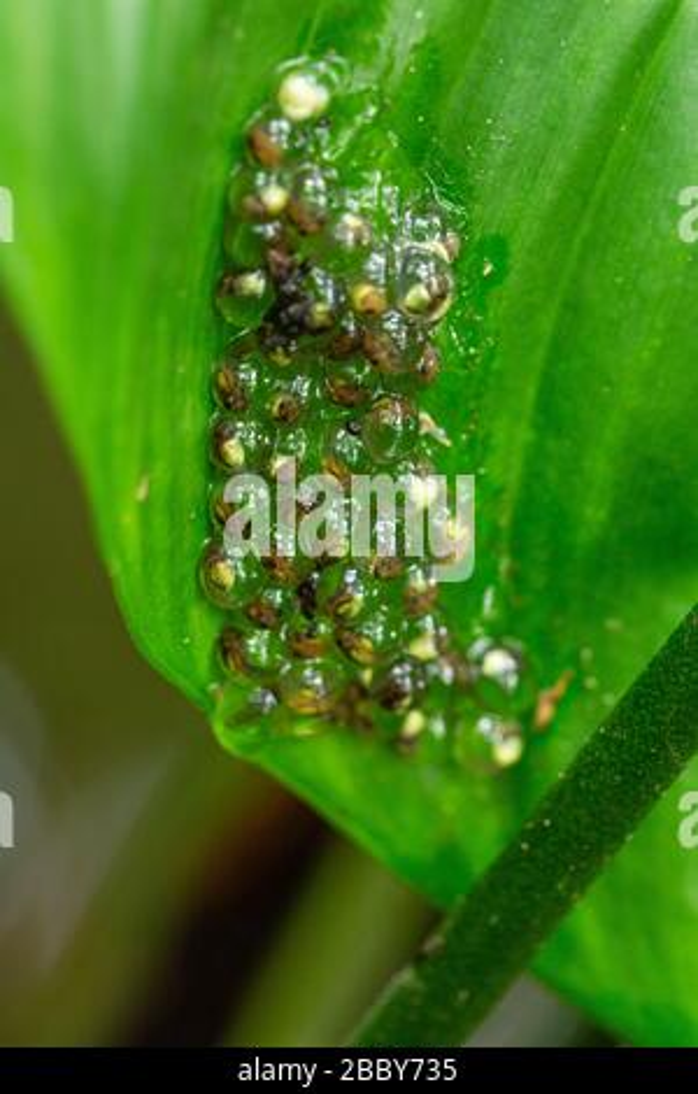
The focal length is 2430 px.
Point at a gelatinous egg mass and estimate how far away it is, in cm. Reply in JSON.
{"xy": [340, 420], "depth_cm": 12.9}
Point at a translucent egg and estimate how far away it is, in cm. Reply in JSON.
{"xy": [424, 287], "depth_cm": 12.4}
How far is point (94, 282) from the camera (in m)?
0.138
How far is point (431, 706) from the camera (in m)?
0.140
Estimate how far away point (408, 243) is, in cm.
12.4
